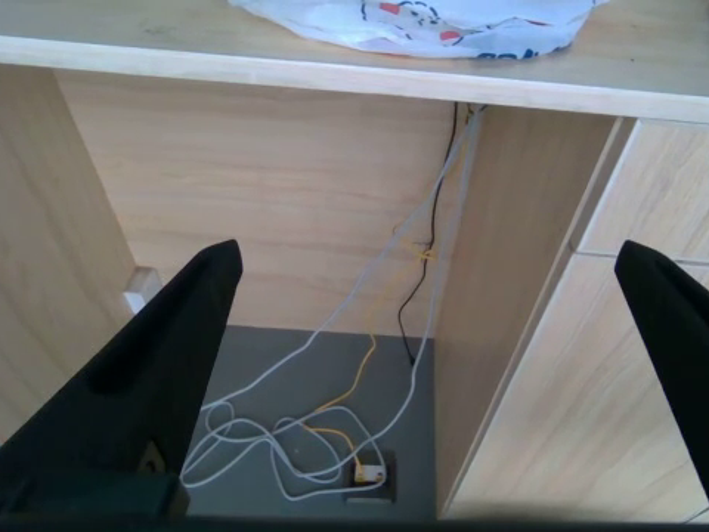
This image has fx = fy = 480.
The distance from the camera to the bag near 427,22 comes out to 0.29 meters.
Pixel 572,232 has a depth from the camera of 0.43 meters.
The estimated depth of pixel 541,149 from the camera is 0.53 meters.
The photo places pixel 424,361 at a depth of 1.27 meters.
